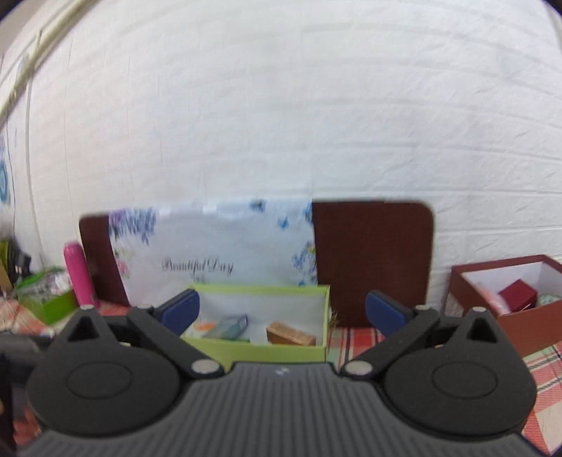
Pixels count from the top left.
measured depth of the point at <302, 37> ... 37.7 centimeters
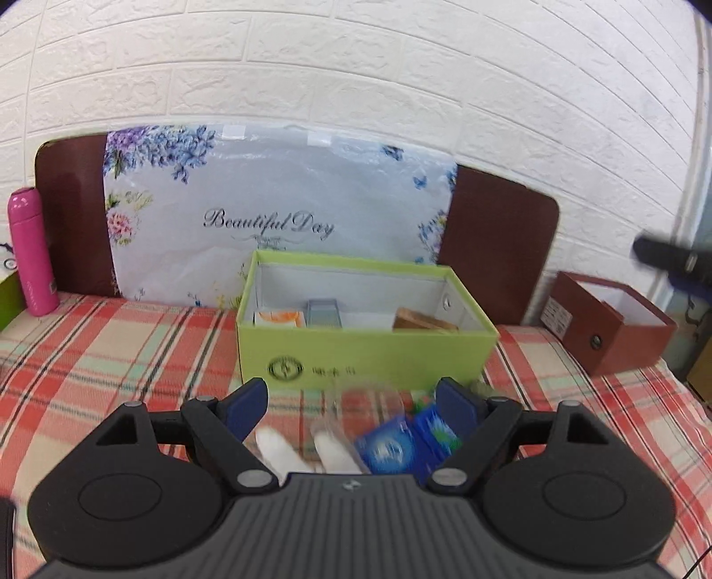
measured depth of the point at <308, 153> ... 37.3 centimeters
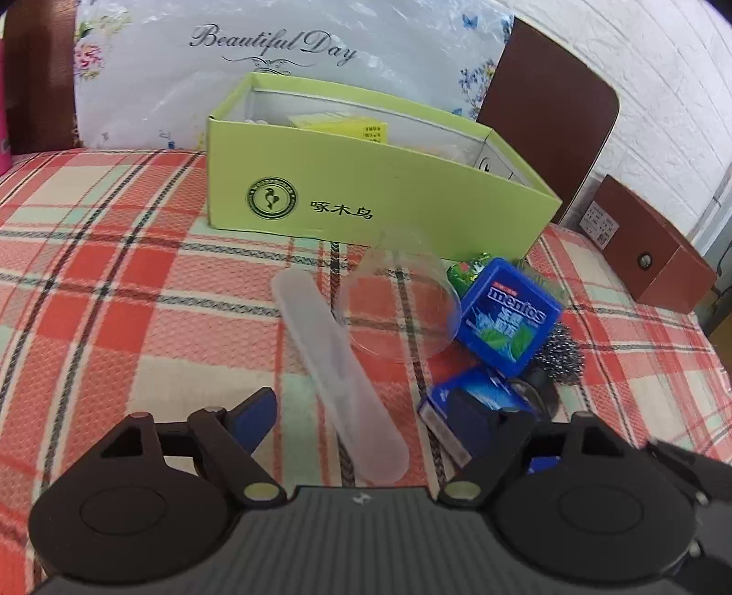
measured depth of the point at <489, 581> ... 3.7 centimeters
